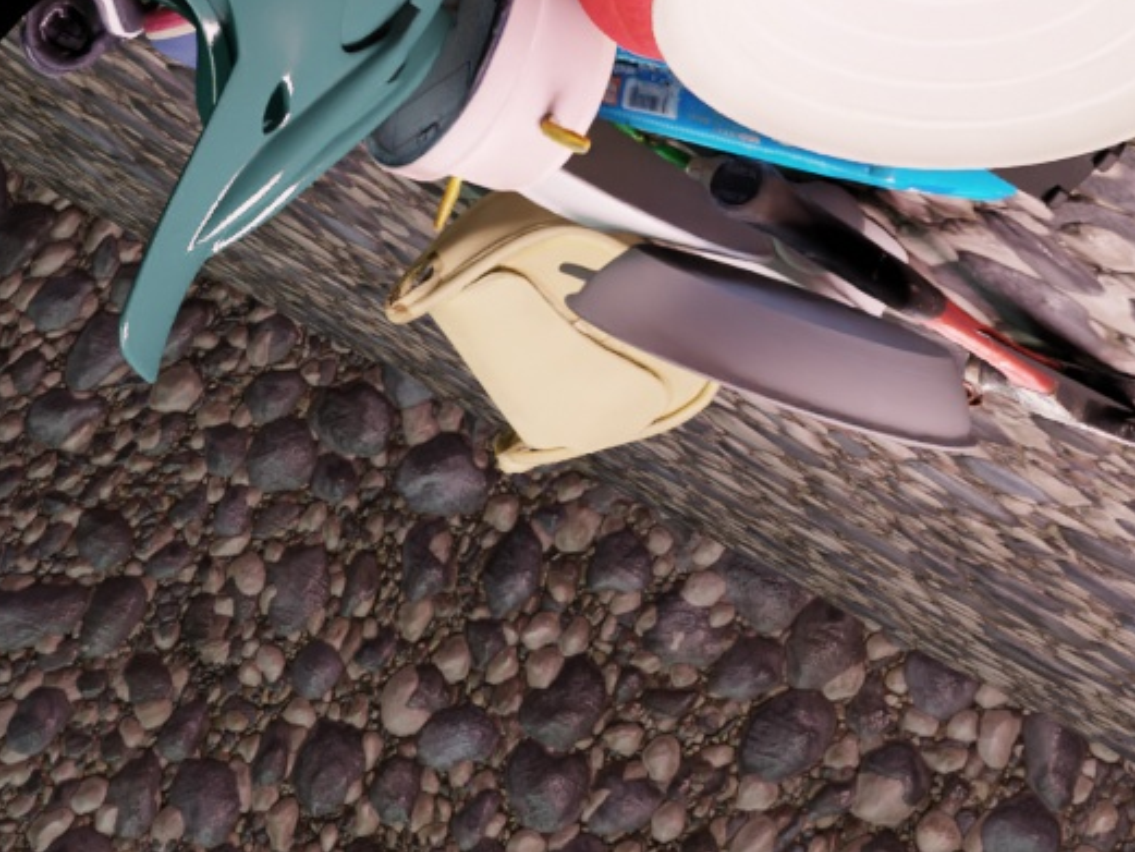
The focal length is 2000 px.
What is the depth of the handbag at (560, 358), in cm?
138.3
